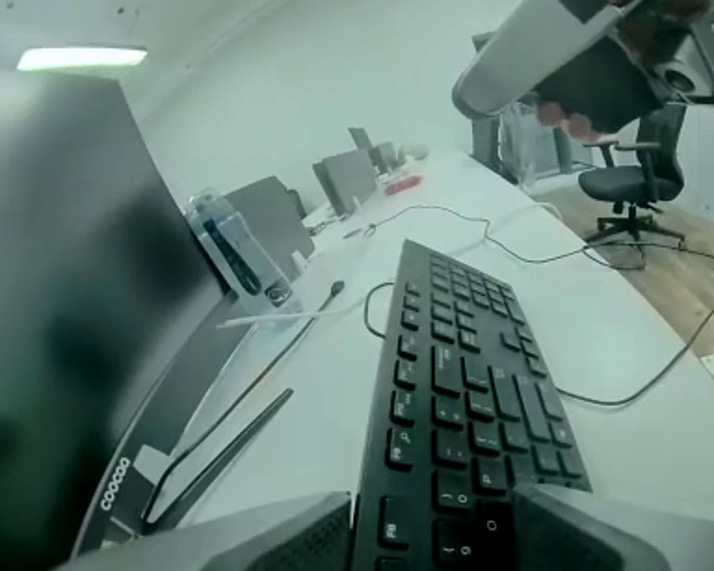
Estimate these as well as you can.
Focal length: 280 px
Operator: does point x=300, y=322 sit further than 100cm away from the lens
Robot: No
